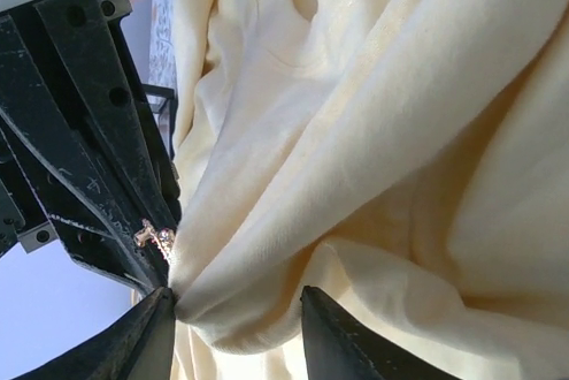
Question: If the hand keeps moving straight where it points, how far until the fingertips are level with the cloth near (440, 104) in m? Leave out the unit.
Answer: 0.011

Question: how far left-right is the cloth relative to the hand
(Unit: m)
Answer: 0.045 to the right

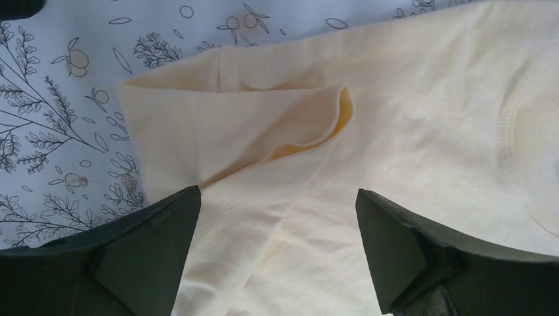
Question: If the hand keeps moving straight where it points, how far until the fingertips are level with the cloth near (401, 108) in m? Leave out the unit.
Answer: 0.044

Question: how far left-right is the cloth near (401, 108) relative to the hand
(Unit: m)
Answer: 0.070 to the right

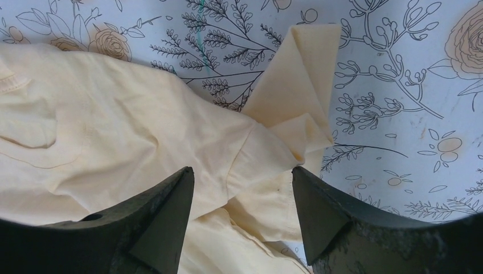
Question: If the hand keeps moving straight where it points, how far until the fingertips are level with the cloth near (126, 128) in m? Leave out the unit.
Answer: 0.056

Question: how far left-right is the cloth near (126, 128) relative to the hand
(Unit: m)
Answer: 0.096 to the left

